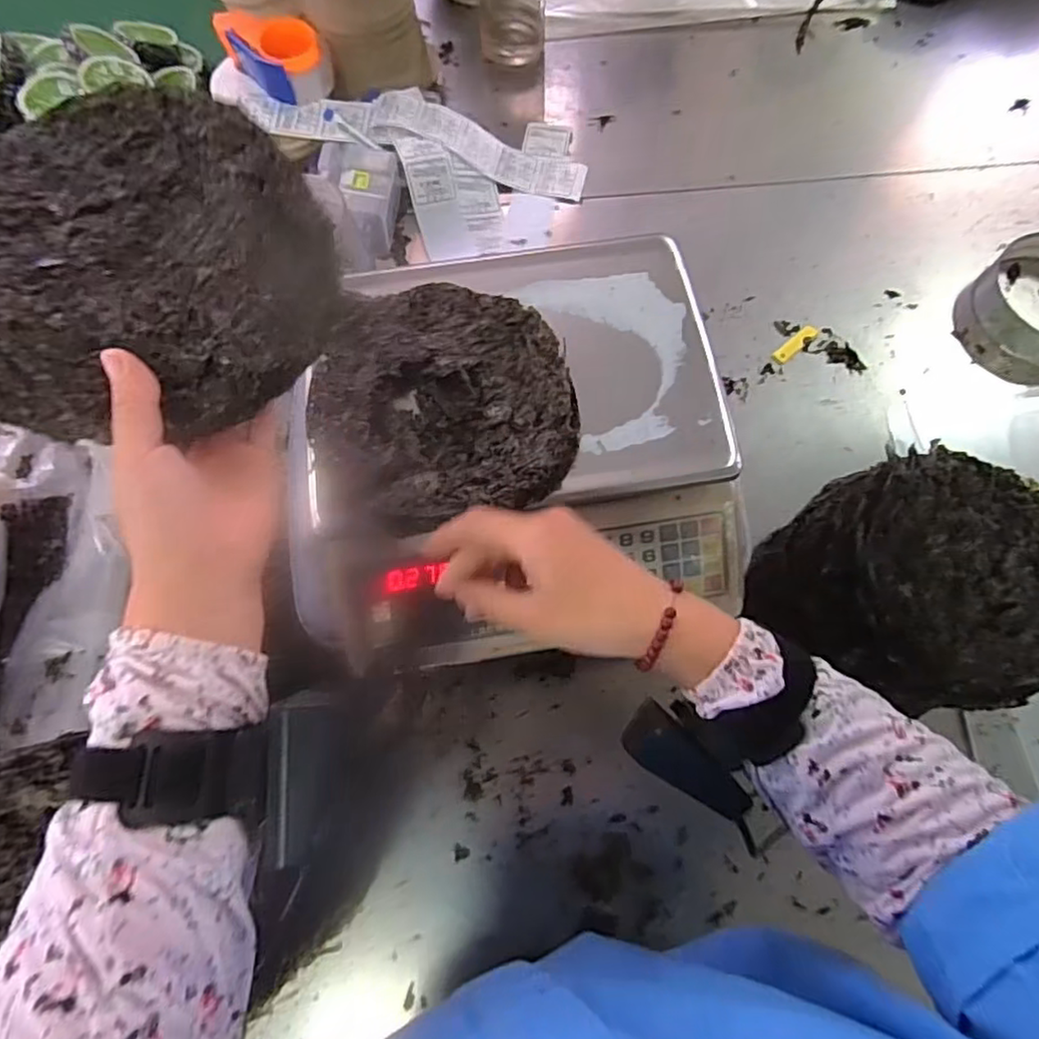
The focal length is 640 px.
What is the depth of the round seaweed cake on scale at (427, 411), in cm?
48.3
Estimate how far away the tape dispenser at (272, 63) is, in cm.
90.3
